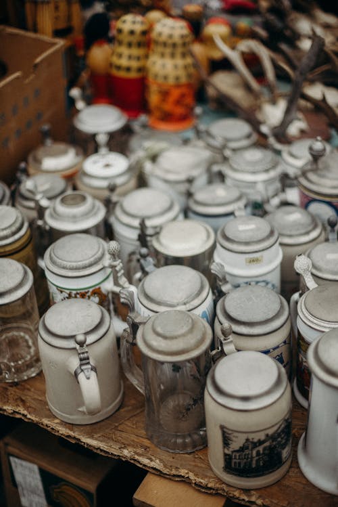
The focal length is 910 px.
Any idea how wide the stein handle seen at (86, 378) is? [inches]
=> 1.0 in
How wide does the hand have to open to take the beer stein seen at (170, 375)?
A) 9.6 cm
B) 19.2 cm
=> A) 9.6 cm
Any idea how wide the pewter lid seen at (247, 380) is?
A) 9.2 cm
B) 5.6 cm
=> A) 9.2 cm
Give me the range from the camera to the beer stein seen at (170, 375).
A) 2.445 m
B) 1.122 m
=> B) 1.122 m
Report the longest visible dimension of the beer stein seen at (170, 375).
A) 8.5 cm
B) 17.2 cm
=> B) 17.2 cm
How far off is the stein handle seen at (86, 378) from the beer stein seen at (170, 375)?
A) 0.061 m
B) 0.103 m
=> B) 0.103 m
